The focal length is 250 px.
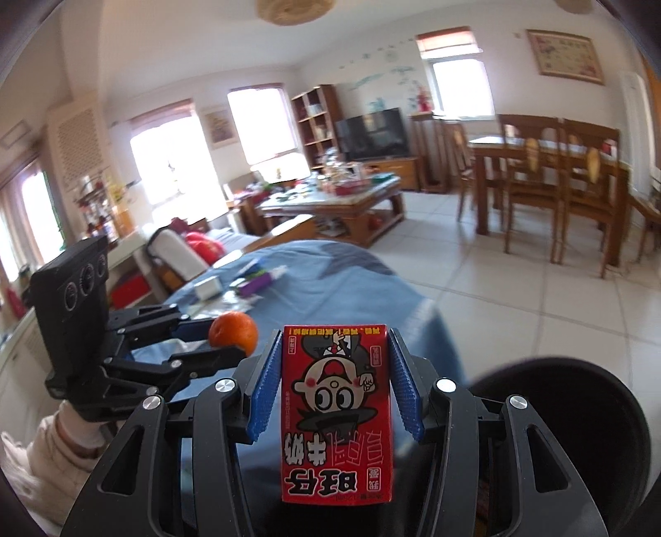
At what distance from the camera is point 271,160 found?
4.20m

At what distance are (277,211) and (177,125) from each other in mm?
2349

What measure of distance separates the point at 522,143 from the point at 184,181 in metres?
4.06

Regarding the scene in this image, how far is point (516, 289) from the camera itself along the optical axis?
1.31 m

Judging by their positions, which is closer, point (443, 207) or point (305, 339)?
point (305, 339)

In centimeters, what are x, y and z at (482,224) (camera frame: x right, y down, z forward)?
(133.5, -46.3, 195.3)

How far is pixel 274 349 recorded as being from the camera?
0.11 metres

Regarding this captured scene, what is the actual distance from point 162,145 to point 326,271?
153.18 inches

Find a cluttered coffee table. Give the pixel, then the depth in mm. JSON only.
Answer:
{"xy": [342, 203], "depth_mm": 2095}

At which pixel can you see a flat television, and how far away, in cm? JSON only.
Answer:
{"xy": [373, 134], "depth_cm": 356.0}

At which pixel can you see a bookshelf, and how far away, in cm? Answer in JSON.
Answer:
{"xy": [315, 119], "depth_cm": 411.1}

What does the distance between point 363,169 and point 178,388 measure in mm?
2551

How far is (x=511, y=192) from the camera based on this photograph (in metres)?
1.47

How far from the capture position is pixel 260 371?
0.302 ft

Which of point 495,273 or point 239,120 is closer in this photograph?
point 495,273

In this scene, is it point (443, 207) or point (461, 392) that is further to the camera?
point (443, 207)

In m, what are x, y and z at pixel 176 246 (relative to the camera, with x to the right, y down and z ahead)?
(-0.766, -0.148, 1.094)

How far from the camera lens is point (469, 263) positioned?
1678 mm

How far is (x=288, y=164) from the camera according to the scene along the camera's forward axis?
14.652 feet

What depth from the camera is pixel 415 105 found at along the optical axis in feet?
10.22
